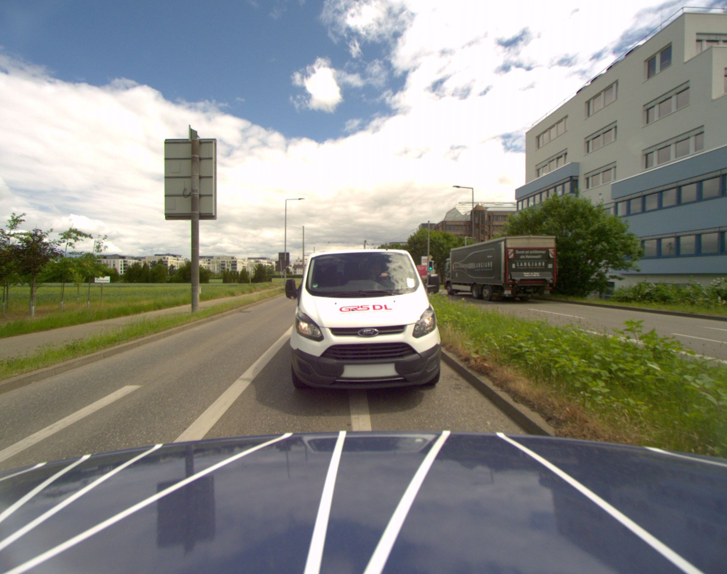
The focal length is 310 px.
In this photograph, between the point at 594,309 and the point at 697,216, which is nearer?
the point at 594,309

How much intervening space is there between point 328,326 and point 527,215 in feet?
61.5

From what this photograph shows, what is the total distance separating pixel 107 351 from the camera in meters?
6.32

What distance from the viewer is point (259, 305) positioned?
16939 mm

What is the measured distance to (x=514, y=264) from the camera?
1517 cm

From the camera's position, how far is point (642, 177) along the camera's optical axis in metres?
25.8

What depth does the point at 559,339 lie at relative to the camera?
5.22 meters

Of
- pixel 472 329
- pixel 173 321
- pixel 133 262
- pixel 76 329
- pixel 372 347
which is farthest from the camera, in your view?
pixel 133 262

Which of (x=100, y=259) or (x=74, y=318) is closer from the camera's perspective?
(x=74, y=318)

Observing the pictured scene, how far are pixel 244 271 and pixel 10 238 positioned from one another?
51.1m

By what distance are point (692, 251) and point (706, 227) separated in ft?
8.64

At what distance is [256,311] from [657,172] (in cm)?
3089

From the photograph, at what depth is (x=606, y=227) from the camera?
52.2 ft

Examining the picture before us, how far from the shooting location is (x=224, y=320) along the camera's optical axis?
458 inches

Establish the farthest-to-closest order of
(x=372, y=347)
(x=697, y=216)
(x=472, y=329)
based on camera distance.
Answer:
(x=697, y=216)
(x=472, y=329)
(x=372, y=347)

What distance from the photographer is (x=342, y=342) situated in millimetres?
3297

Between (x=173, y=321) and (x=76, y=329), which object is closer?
(x=173, y=321)

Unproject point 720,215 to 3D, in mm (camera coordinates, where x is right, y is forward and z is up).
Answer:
(22444, 20885, 4553)

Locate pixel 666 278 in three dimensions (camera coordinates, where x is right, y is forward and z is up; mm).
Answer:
(23039, 25120, 678)

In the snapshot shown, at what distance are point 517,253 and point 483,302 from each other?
12.7 ft

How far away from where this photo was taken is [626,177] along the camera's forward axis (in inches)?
1108

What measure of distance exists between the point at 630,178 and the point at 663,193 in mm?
4689

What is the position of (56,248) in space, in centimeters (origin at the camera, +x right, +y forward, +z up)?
(-1750, 1619, 219)
